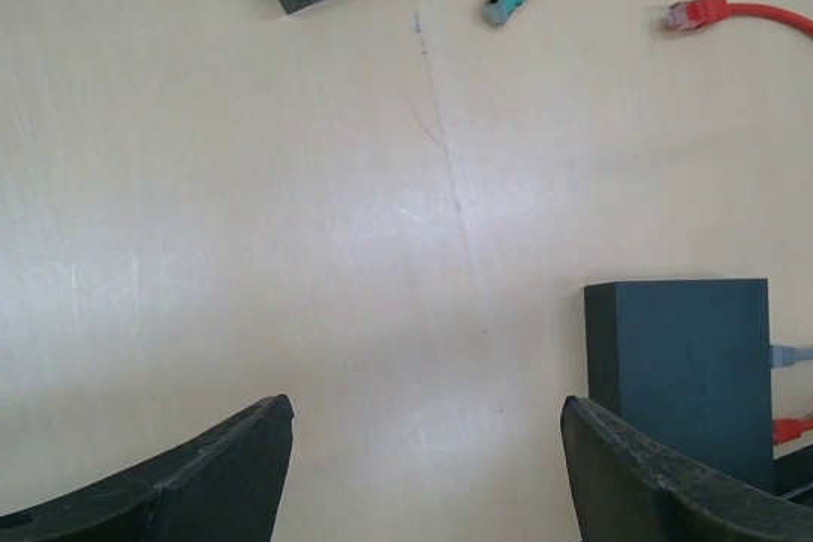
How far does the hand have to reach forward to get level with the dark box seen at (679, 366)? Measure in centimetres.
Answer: about 9.0 centimetres
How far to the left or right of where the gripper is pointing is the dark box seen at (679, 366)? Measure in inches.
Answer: 4.6 inches right
